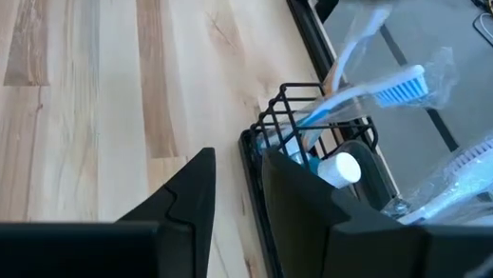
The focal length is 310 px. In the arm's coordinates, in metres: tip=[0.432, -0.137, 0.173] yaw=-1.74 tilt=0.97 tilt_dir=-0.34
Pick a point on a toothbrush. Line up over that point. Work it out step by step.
Toothbrush: at (485, 162)
Spot straight below the gripper: (170, 249)
Offset right in the image ≈ 0.123 m
Offset up in the image ≈ 0.014 m
Image right, in the arm's axes = (cos(yaw), sin(yaw)) = (cos(-1.74), sin(-1.74)) = (-0.168, -0.986)
Image up, in the arm's axes = (-sin(yaw), cos(yaw)) = (0.986, -0.168)
Move = offset right × image right + offset up × image up = 0.123 × (-0.168, -0.986) + 0.014 × (0.986, -0.168) = (-0.007, -0.124) m
Goal = tip + move = (0.432, -0.137) + (-0.007, -0.124) = (0.425, -0.261) m
Distance to move = √((-0.007)² + (-0.124)²) = 0.124 m
Lined up to begin with (within 0.02 m)? 0.124 ≥ 0.02, so no
